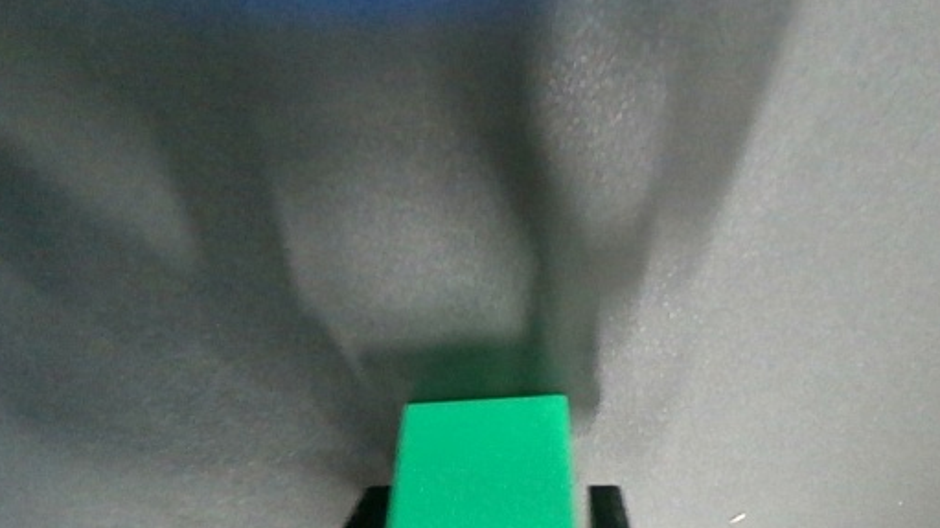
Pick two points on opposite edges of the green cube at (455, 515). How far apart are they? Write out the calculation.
True size ≈ 3.3 cm
Edge pixels: (388, 520), (572, 508)
Apparent size = √((572 − 388)² + (520 − 508)²) = 184 px
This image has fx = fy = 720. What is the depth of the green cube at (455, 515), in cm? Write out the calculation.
Depth = focal length × true size / apparent size = 720 × 3.3 / 184 = 12.9 cm
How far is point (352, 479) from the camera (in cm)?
17.6
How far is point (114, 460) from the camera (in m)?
0.17
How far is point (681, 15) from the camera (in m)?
0.10
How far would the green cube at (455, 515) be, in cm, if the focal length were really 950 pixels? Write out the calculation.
Depth = focal length × true size / apparent size = 950 × 3.3 / 184 = 17.0 cm
